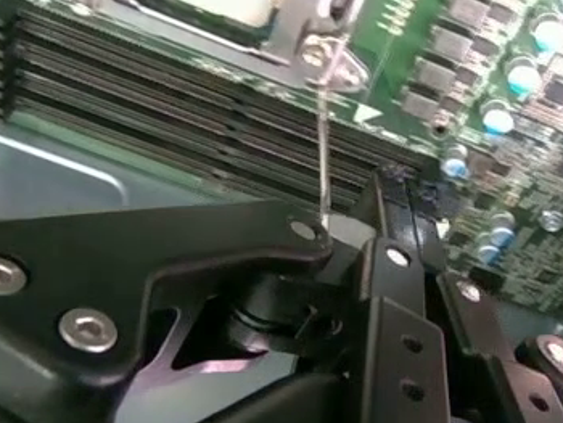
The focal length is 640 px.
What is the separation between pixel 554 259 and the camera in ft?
0.727

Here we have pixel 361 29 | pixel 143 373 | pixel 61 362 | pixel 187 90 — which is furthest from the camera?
pixel 187 90

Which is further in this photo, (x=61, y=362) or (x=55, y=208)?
(x=55, y=208)

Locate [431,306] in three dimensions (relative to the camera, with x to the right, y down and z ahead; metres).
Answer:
(0.028, 0.018, 0.117)

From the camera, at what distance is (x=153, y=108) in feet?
0.699

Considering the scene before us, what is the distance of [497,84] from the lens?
186mm

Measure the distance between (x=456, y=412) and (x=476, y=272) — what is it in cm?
14.3

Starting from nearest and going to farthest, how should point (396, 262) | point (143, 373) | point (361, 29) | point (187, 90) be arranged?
1. point (143, 373)
2. point (396, 262)
3. point (361, 29)
4. point (187, 90)

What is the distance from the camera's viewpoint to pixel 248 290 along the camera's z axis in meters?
0.105

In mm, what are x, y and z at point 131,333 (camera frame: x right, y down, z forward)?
(-17, 14, 75)

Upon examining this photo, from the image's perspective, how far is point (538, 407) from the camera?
88mm

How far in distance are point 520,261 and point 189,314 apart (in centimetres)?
16.2

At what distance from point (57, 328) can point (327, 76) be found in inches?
5.43

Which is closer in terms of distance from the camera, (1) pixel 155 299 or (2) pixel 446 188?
(1) pixel 155 299

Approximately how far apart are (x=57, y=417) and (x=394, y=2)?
14.6 centimetres

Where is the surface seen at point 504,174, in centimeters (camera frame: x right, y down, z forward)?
(7.3, -1.2, 20.4)

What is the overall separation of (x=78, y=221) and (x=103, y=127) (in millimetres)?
139

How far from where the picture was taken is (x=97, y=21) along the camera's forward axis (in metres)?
0.199

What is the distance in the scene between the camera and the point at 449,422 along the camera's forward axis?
7.6cm

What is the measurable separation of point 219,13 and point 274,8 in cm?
1.5

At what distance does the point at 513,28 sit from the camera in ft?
0.575

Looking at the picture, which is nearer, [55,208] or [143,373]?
[143,373]

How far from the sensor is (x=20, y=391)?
0.227ft
